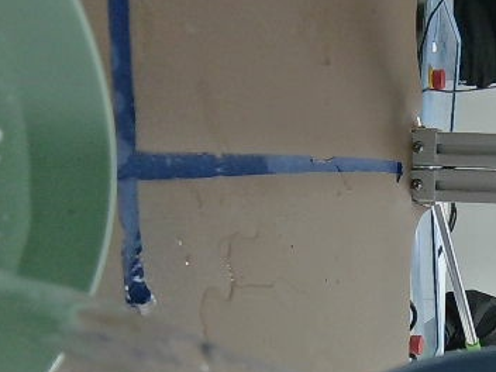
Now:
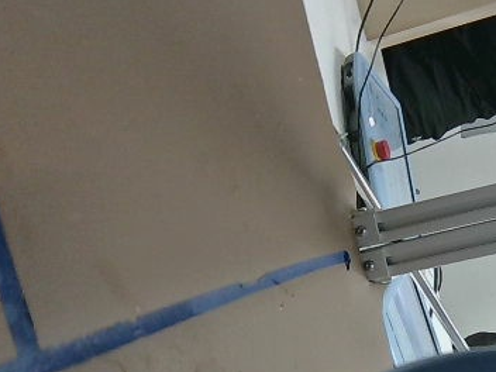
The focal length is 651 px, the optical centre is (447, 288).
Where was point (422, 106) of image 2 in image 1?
[476, 49]
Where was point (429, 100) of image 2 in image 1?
[484, 46]
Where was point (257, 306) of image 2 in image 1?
[318, 185]
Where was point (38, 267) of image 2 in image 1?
[150, 65]
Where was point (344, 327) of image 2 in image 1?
[381, 236]
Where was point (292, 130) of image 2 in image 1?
[382, 22]
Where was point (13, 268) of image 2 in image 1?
[129, 57]
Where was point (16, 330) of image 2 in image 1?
[119, 121]
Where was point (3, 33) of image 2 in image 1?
out of view
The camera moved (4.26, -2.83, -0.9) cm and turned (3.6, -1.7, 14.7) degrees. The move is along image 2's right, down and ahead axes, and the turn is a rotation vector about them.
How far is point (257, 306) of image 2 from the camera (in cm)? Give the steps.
Same point in image 1: (318, 185)
Lens distortion: small
Corrected for the turn = (318, 185) rotated by (-3.6, 1.7, -14.7) degrees = (322, 260)
Shift in x = 322 - 257 = 65 px
Pixels from centre = 322 - 447 = -125 px
Depth = (focal length * move right - pixels from centre * move ahead) / shift = (651 * 4.26 - (-125) * (-0.9)) / 65 = (2773.26 - 112.5) / 65 = 2660.76 / 65 = 40.9 cm
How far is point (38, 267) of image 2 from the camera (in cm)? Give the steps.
Same point in image 1: (150, 65)
Lens distortion: small
Corrected for the turn = (150, 65) rotated by (-3.6, 1.7, -14.7) degrees = (137, 189)
Shift in x = 137 - 38 = 99 px
Pixels from centre = 137 - 447 = -310 px
Depth = (focal length * move right - pixels from centre * move ahead) / shift = (651 * 4.26 - (-310) * (-0.9)) / 99 = (2773.26 - 279) / 99 = 2494.26 / 99 = 25.2 cm
